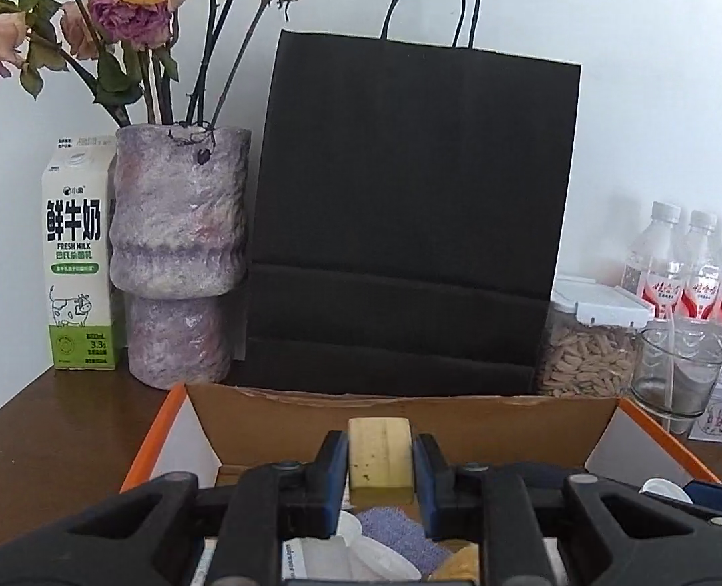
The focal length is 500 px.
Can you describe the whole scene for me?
A dark gripper holds a small yellow block over an open cardboard box with orange edges and assorted items inside. Behind the box, on a brown surface against a pale wall, are a milk carton, a textured vase of flowers and a large black bag. On the right are a clear container with a white lid, plastic bottles and a glass.

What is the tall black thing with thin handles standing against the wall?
It is a black paper bag.

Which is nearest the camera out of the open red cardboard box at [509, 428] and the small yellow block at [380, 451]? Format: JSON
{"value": "small yellow block"}

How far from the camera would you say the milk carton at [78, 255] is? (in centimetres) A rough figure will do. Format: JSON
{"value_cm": 43}

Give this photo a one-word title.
Tabletop

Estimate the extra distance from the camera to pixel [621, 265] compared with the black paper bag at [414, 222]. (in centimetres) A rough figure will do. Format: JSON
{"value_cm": 11}

